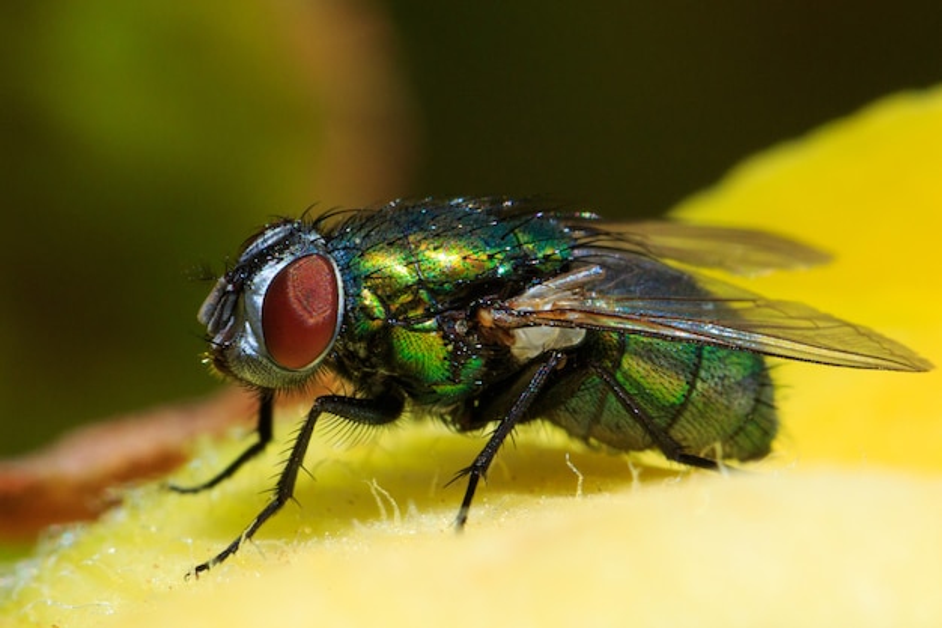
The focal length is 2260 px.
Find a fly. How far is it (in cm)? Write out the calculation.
Position in the image: (519, 332)
Edges: (200, 320), (929, 368)
Size in pixels = √((929 - 200)² + (368 - 320)²) = 731 px
Physical size ≈ 1.1 cm
Depth = focal length · physical size / size in pixels = 2260 · 1.1 / 731 = 3.4 cm
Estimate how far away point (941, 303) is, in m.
0.040
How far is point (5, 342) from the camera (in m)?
0.044
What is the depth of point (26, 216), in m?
0.043
